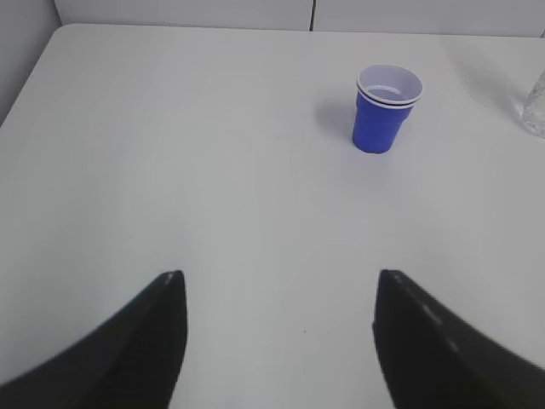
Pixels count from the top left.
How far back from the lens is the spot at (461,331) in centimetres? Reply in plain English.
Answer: 8.5 centimetres or so.
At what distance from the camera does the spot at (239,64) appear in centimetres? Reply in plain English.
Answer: It's 62.8 centimetres away.
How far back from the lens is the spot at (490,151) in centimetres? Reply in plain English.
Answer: Its depth is about 52.4 centimetres.
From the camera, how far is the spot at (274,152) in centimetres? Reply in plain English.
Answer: Somewhere near 51.2 centimetres.
